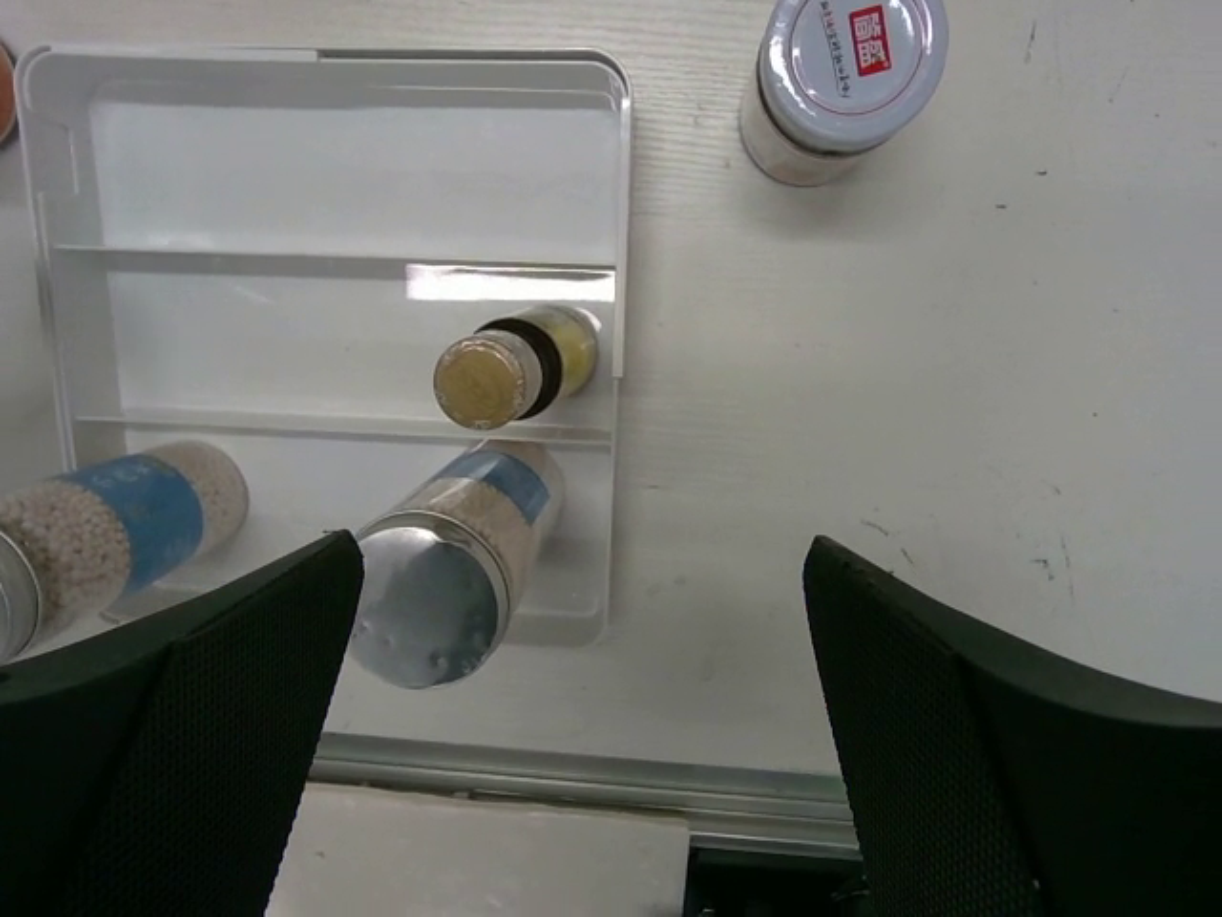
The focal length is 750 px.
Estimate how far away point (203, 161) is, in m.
0.358
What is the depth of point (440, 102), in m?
0.343
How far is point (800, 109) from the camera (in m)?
0.254
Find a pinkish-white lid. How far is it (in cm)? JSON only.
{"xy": [850, 67], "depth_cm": 25.0}
